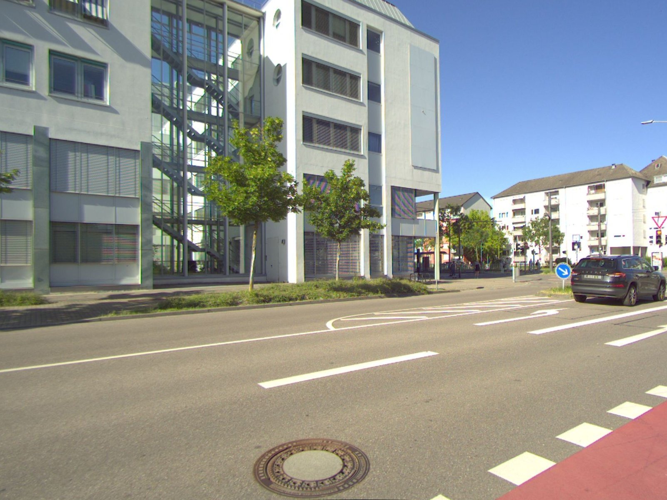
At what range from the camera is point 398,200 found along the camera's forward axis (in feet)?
99.6

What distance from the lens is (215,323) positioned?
1000 centimetres

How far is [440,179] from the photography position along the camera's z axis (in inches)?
1279

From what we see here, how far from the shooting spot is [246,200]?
1496 centimetres

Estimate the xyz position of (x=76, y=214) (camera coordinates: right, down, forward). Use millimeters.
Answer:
(-11510, -1542, 19394)

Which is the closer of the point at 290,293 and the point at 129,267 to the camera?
the point at 290,293

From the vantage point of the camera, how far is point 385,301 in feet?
48.9

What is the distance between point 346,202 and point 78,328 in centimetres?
1483

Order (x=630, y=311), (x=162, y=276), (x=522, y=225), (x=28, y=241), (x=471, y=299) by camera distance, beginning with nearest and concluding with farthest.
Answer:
(x=630, y=311) → (x=471, y=299) → (x=28, y=241) → (x=162, y=276) → (x=522, y=225)

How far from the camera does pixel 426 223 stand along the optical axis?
105 ft

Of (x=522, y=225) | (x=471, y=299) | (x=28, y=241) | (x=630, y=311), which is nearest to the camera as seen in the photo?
(x=630, y=311)

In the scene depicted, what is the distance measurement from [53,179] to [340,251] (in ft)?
51.4

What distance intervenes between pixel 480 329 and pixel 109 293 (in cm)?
1520

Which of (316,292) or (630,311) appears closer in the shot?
(630,311)

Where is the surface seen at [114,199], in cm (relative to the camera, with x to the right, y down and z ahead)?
(-1032, -228, 2021)

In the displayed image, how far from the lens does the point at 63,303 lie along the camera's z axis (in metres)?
14.4

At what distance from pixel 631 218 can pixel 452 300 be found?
232 feet

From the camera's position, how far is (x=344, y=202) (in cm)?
2258

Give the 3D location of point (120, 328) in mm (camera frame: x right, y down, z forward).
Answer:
(-4688, 1675, 9445)

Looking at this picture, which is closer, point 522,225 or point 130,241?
point 130,241

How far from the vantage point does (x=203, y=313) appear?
12033 millimetres

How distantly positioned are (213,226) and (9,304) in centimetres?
1678

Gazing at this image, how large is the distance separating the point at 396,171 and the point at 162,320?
22602mm
